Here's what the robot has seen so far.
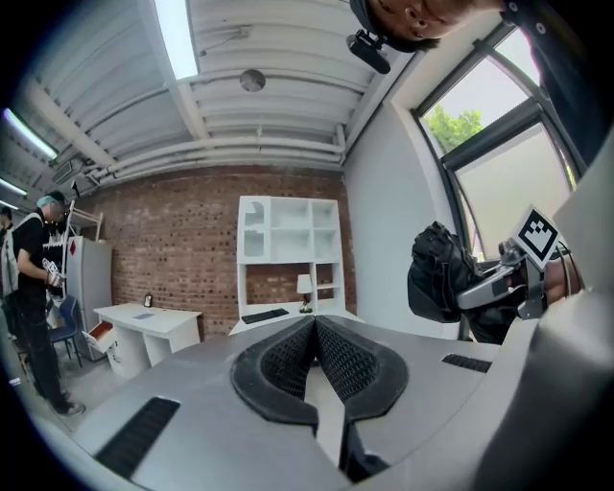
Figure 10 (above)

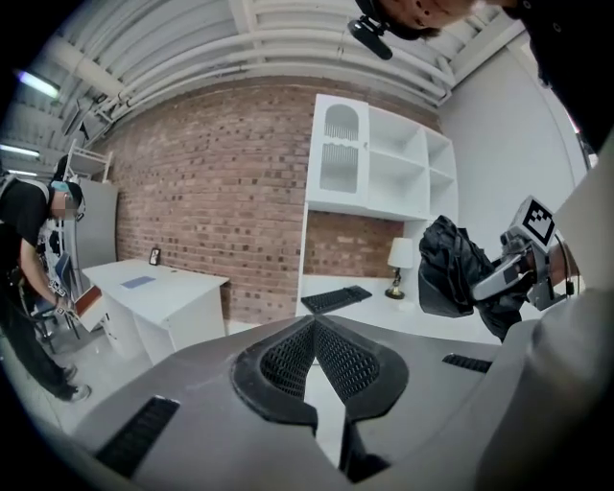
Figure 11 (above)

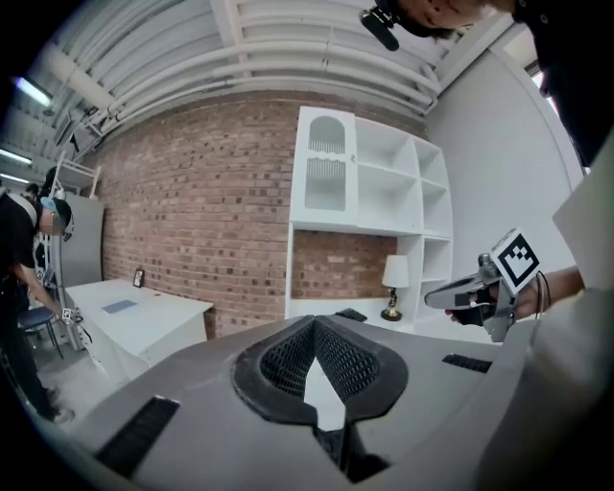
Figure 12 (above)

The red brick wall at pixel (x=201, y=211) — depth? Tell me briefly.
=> Maybe 2.8 ft.
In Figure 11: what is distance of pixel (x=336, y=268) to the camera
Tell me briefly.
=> Depth: 3.3 ft.
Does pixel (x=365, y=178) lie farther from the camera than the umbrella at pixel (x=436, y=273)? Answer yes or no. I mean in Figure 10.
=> yes
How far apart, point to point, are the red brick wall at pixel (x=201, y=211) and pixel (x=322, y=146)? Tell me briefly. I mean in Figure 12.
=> Best guess: 2.9 ft.
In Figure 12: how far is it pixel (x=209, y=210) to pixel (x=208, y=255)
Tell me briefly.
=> About 1.0 ft, straight-line.
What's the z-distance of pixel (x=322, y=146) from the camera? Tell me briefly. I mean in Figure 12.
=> Roughly 2.0 ft.
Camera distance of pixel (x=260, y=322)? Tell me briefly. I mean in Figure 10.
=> Maybe 3.6 ft.
